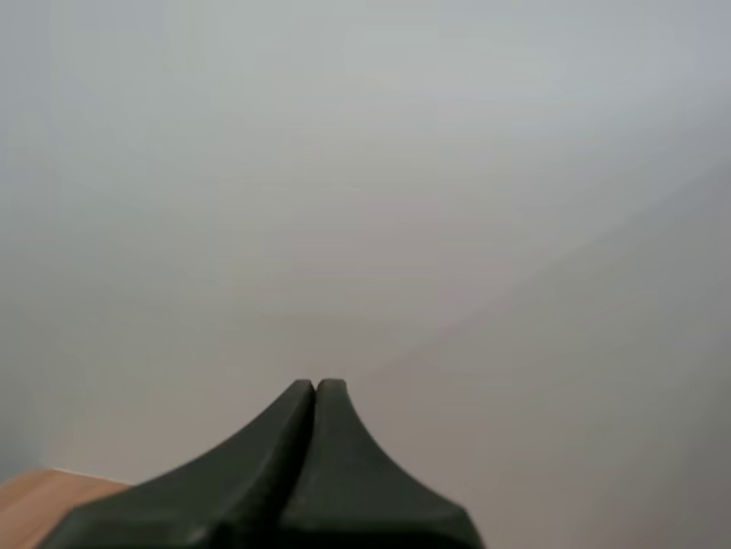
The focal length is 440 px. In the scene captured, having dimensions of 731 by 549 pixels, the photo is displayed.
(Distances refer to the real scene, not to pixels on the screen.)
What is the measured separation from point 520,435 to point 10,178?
2.585 feet

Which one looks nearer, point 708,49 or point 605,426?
point 708,49

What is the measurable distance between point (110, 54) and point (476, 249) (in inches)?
20.98

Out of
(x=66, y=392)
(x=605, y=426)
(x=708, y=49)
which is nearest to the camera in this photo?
(x=708, y=49)

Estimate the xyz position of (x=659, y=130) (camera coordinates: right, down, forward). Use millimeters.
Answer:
(320, -163, 481)

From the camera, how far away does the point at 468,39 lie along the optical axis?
19.55 inches

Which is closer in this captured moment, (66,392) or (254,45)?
(254,45)

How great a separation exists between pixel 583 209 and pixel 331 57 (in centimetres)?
34.5

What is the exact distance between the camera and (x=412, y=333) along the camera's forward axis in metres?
0.569

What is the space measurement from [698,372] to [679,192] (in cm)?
21.2

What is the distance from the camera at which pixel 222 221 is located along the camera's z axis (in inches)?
23.11

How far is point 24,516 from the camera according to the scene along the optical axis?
62.6 centimetres

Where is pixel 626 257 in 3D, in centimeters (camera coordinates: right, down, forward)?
(29.9, -2.4, 50.9)

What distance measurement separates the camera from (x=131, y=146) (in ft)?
1.926

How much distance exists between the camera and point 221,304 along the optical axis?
61.0 centimetres

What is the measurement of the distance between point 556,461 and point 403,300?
0.286 m

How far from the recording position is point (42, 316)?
66.7cm

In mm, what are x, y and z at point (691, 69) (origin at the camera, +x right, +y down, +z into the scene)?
(343, -222, 465)

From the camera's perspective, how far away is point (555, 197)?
0.512 meters

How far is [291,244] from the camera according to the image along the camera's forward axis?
57.6 cm

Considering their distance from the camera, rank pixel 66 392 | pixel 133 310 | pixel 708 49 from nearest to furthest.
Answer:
pixel 708 49 < pixel 133 310 < pixel 66 392

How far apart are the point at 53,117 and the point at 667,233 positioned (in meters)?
0.794

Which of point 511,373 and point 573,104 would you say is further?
point 511,373
